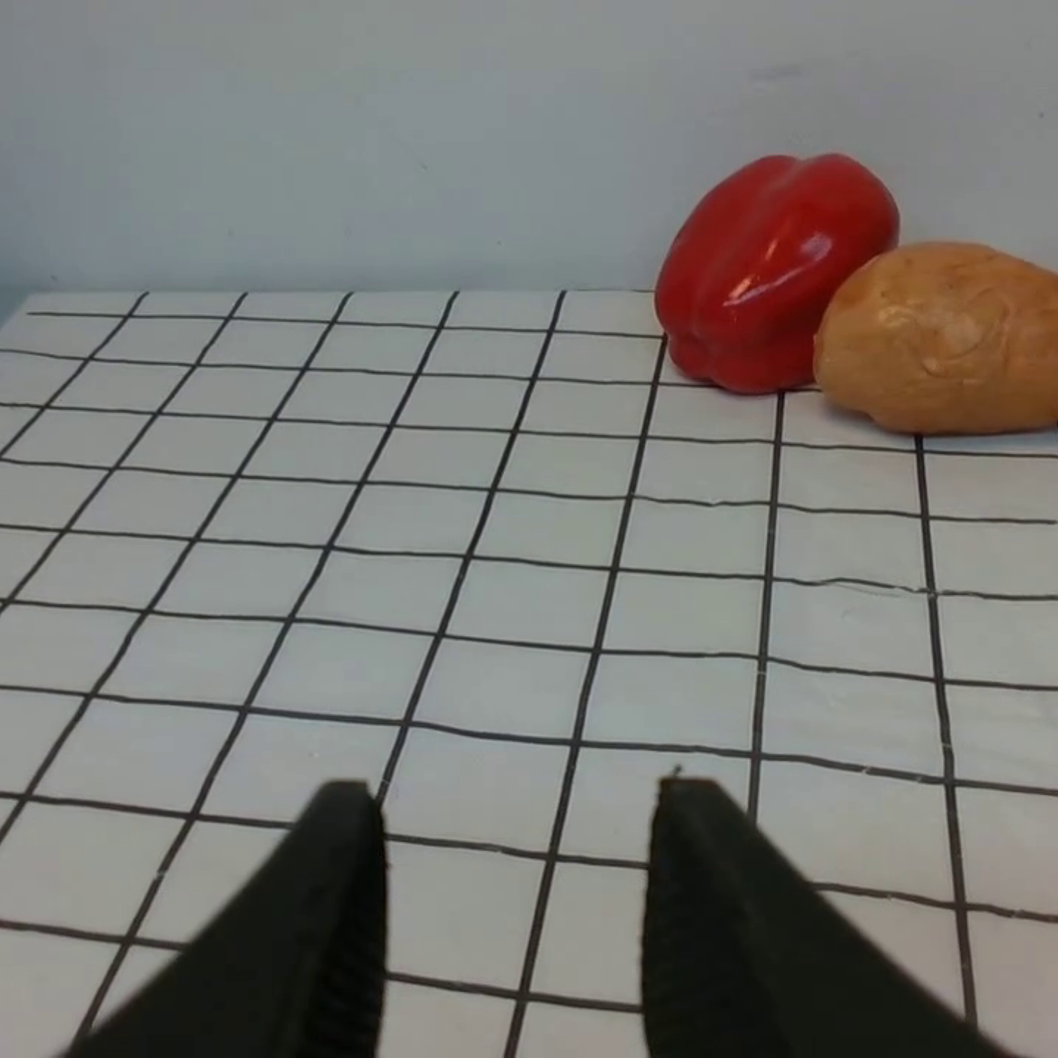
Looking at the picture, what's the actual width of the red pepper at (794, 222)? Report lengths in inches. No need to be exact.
4 in
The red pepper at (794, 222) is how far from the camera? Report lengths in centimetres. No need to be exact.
46 cm
